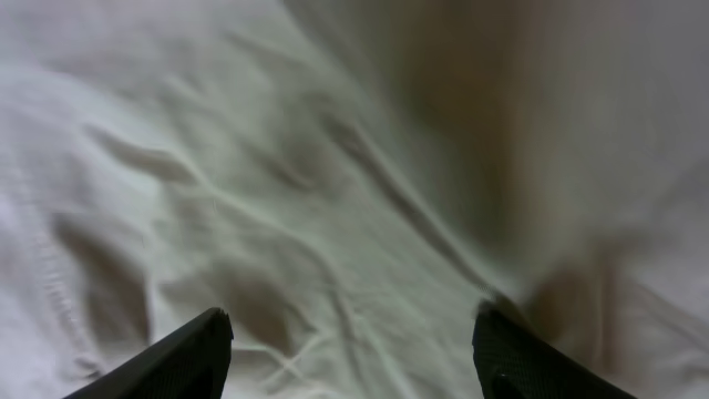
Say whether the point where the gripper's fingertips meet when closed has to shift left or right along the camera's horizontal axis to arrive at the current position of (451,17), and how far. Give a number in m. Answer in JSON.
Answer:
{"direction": "right", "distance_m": 0.027}

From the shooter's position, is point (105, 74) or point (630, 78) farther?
point (105, 74)

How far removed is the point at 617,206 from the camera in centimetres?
11.0

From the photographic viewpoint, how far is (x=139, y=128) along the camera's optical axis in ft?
0.43

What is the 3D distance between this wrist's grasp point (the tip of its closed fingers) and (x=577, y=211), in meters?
0.08

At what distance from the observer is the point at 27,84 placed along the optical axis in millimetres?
133

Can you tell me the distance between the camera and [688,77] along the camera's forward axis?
0.09m

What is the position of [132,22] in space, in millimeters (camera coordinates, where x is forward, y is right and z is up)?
(113, -69, 55)

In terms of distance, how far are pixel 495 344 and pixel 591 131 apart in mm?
67

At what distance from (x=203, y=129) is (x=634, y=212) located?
0.14 metres

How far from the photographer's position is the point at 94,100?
13.0 cm

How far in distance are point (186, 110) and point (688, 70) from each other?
14.7 cm

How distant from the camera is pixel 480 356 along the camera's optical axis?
0.09 metres

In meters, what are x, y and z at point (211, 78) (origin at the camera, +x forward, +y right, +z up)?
(0.117, -0.046, 0.039)

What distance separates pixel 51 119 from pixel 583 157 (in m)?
0.19

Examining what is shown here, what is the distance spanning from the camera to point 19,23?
120 millimetres

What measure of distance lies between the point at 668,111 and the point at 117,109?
17.5 centimetres

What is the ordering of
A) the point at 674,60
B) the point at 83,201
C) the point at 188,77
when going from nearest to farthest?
the point at 674,60 < the point at 188,77 < the point at 83,201

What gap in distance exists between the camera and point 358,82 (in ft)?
0.35

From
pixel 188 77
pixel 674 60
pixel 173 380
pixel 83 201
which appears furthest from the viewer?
pixel 83 201

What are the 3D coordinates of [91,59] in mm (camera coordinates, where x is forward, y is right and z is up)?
(122, -89, 48)

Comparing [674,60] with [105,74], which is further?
[105,74]

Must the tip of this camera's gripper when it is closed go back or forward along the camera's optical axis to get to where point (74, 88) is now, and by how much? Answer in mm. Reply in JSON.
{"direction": "forward", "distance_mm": 34}

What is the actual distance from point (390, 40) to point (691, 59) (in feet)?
0.25

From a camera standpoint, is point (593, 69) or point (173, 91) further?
point (173, 91)

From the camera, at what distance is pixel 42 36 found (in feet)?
0.40

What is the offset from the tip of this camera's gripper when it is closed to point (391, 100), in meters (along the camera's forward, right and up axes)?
(0.014, 0.012, 0.064)
